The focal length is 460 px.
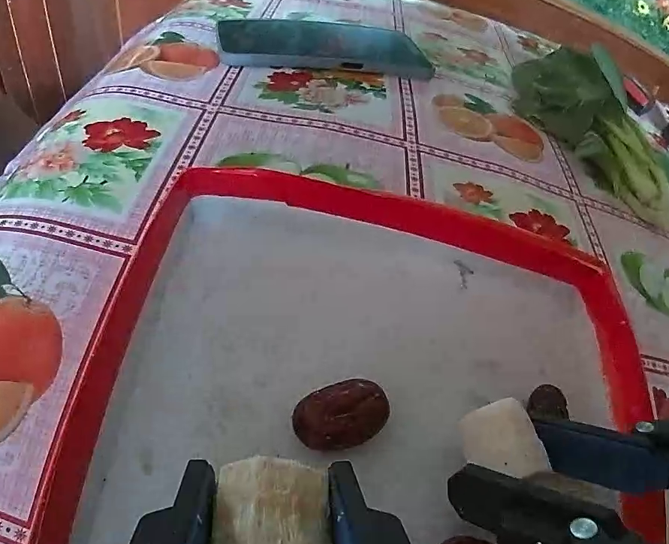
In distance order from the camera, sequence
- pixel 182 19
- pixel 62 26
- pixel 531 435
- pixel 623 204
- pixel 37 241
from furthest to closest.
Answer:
1. pixel 62 26
2. pixel 182 19
3. pixel 623 204
4. pixel 37 241
5. pixel 531 435

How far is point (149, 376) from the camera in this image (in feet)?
0.488

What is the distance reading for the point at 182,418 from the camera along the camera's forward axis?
0.142 meters

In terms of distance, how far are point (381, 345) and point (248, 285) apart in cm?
5.7

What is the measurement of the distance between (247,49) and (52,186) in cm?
17.6

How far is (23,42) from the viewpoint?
94.1 centimetres

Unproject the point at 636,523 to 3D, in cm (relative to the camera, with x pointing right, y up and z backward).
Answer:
(12.2, -8.7, -13.1)

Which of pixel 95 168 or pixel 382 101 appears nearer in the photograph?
pixel 95 168

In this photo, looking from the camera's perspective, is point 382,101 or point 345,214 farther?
point 382,101

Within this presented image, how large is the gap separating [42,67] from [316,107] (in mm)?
1191

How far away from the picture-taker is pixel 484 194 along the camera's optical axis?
25.8 cm

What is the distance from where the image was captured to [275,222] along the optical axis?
196mm

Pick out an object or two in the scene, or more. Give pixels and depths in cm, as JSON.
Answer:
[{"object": "phone", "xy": [320, 46], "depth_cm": 32.5}, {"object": "fruit-and-flower cloth", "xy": [35, 177], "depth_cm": 19.5}, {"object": "red-rimmed tray", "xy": [126, 324], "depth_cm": 14.1}]

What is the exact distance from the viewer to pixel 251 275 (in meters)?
0.184

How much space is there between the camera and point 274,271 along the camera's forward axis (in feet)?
0.615

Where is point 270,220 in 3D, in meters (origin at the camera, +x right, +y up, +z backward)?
(-0.027, 0.022, -0.195)

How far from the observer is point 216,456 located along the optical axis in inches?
5.36

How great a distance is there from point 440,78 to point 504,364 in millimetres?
260
